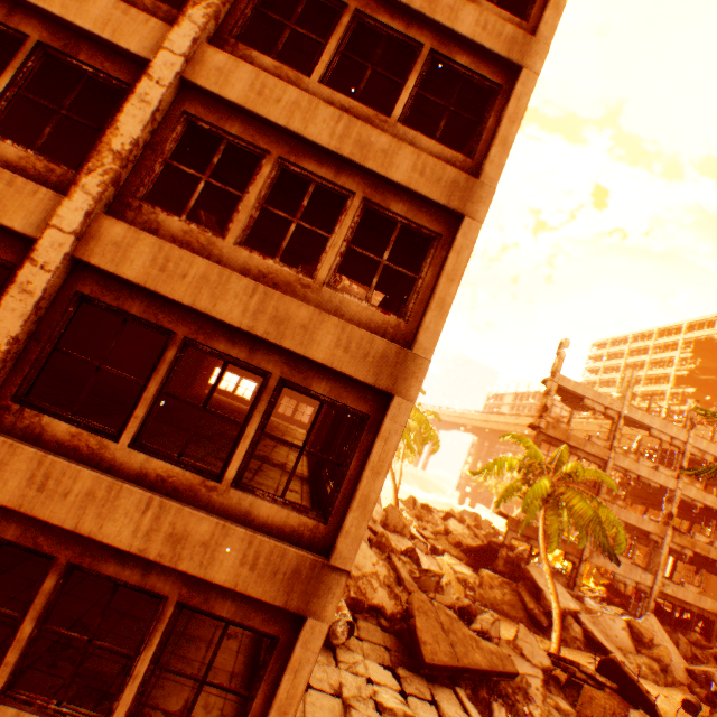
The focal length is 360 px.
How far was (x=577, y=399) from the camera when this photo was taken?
2406cm

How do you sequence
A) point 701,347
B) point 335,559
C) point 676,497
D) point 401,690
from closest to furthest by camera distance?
point 335,559 → point 401,690 → point 676,497 → point 701,347

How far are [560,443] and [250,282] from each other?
22966 mm

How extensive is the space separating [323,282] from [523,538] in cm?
2208

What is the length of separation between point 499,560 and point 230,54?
24329 mm

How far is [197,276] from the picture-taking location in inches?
190

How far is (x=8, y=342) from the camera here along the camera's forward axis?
4.34 meters

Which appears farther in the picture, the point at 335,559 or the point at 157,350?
the point at 157,350

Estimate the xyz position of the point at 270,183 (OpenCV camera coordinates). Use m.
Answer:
(-1.31, -2.62, 5.36)

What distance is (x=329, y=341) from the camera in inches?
197

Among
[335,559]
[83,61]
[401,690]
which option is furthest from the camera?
[401,690]

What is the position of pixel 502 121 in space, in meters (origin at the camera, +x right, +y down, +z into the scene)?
(2.37, -3.90, 5.90)

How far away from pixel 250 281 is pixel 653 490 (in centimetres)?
3448

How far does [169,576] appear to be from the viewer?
4445 millimetres

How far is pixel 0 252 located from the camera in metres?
4.63

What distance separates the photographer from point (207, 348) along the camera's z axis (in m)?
4.92

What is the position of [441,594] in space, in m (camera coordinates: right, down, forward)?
(2.85, 8.06, 12.26)

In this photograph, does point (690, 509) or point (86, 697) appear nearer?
point (86, 697)

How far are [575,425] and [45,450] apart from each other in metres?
60.3

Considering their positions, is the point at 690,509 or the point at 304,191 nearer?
the point at 304,191

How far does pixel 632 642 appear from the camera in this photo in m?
18.2

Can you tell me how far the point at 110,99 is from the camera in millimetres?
6820

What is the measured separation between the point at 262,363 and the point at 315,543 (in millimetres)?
2508
